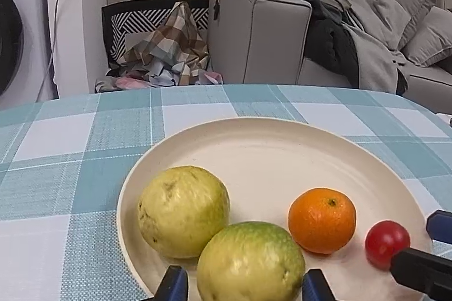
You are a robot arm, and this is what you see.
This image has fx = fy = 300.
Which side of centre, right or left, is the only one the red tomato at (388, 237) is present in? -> Right.
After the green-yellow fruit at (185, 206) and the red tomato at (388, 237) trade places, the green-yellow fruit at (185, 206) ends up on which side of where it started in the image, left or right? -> Right.
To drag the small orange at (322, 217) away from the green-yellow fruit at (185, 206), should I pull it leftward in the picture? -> No.
